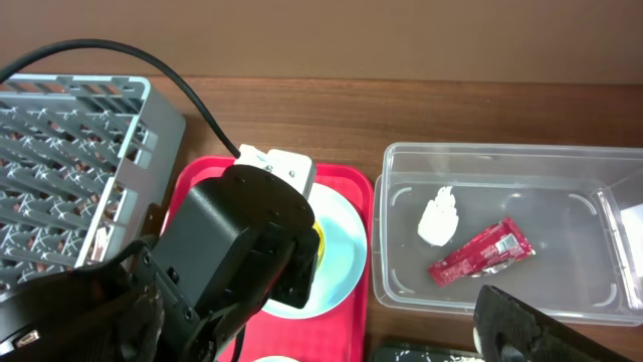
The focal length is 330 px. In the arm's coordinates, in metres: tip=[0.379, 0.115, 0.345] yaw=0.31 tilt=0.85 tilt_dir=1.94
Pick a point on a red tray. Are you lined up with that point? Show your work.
Red tray: at (323, 338)
Where the gripper would land if it went straight down: (337, 320)
Gap right in the image: about -0.018 m
Gap up in the image: about -0.020 m
Image right, in the arm's axes = (cos(yaw), sin(yaw)) = (cos(0.31), sin(0.31)) = (0.952, 0.305)
Image up, in the arm's axes = (-sin(yaw), cos(yaw)) = (-0.305, 0.952)
Move = gap right * image right + gap up * image up = -0.018 * (0.952, 0.305) + (-0.020) * (-0.305, 0.952) = (-0.011, -0.025) m
Target = tip + move = (0.379, 0.115) + (-0.011, -0.025) = (0.368, 0.090) m
Length of the move = sqrt((-0.011)^2 + (-0.025)^2) = 0.027 m
Lined up (within 0.02 m)? 0.027 >= 0.02, so no
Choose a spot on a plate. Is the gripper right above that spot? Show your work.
Plate: at (340, 269)
Where the gripper would land if it went straight down: (337, 320)
Gap right in the image: about 0.004 m
Gap up in the image: about 0.063 m
Image right, in the arm's axes = (cos(yaw), sin(yaw)) = (cos(0.31), sin(0.31)) = (0.952, 0.305)
Image up, in the arm's axes = (-sin(yaw), cos(yaw)) = (-0.305, 0.952)
Move = gap right * image right + gap up * image up = 0.004 * (0.952, 0.305) + 0.063 * (-0.305, 0.952) = (-0.015, 0.061) m
Target = tip + move = (0.379, 0.115) + (-0.015, 0.061) = (0.364, 0.176) m
Length of the move = sqrt((-0.015)^2 + 0.061^2) = 0.063 m
Lined up (within 0.02 m)? 0.063 >= 0.02, so no
